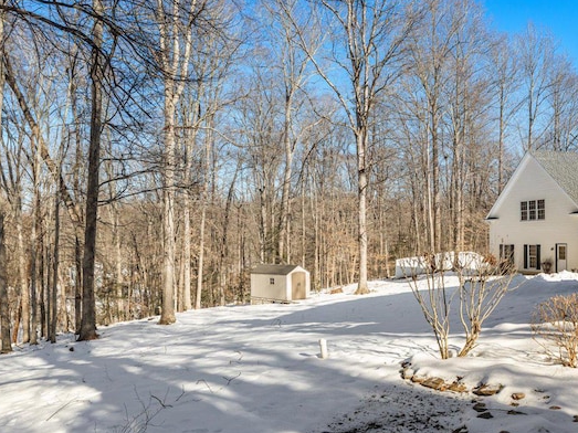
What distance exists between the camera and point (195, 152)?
21.1 metres

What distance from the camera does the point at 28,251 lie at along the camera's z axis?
2029 cm

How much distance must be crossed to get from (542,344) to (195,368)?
4979 mm

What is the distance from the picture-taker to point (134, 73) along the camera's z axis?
13.1 ft

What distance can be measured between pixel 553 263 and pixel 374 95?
37.7 feet

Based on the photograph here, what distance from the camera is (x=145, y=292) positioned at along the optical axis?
25.8m

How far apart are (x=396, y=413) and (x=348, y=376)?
1.25m

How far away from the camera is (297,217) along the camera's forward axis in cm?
3560

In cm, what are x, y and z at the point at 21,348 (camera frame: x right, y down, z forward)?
(-759, 375, 1181)

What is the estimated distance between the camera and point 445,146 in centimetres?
2855

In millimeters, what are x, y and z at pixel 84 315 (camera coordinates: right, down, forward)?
(-5092, 2462, 10443)

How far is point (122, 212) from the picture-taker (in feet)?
77.0

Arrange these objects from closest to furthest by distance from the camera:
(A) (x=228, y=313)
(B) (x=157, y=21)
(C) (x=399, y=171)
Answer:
(B) (x=157, y=21), (A) (x=228, y=313), (C) (x=399, y=171)

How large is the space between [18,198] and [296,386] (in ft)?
48.1

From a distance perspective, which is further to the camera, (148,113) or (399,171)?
(399,171)

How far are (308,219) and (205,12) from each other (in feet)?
103

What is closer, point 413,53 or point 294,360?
point 294,360

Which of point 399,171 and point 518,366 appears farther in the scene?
point 399,171

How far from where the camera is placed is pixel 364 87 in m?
18.1

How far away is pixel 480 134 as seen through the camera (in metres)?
30.5

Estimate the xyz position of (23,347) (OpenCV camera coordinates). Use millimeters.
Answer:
(-7742, 3822, 12154)

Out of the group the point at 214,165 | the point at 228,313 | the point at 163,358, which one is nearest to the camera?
the point at 163,358

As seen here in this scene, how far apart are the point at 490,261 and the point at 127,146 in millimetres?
6842
